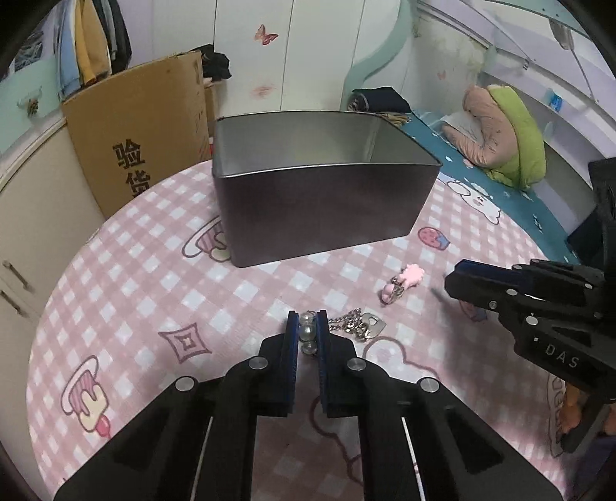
the cardboard box near column 143, row 127 distance from lens: 50.5 cm
the point at column 509, row 212 farther than the point at column 332, row 390 by: 73.8 cm
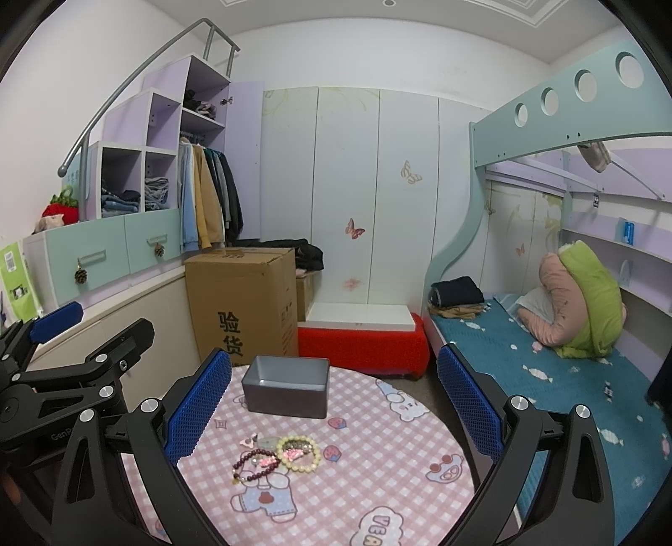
the box near column 287, row 389 distance from lens: 39.0 cm
the point at column 339, row 232 farther than the point at column 301, row 390 by: 129.3 cm
